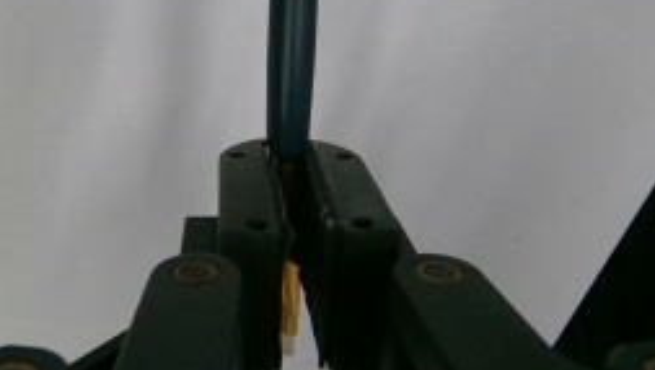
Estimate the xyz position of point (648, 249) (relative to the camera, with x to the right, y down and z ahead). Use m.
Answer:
(0.118, 0.024, 0.226)

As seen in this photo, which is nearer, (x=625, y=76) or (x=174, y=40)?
(x=174, y=40)

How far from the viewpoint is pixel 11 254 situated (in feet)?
0.47

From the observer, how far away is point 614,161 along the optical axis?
0.17 metres

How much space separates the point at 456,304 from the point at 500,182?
103 millimetres

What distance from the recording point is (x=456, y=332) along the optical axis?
65 mm

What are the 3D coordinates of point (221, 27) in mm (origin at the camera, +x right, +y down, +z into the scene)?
(-27, -39, 138)

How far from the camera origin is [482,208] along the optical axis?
168 millimetres

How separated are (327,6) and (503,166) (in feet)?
0.22

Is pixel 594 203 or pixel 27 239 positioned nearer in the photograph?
pixel 27 239

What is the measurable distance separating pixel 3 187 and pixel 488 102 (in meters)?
0.13

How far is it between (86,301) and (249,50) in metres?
0.08

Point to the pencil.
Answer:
(296,24)

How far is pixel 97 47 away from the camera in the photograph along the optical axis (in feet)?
0.44

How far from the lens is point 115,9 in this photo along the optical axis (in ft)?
0.43

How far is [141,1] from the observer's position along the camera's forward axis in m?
0.13

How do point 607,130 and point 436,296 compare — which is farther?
point 607,130

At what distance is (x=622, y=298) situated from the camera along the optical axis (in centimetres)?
23.4
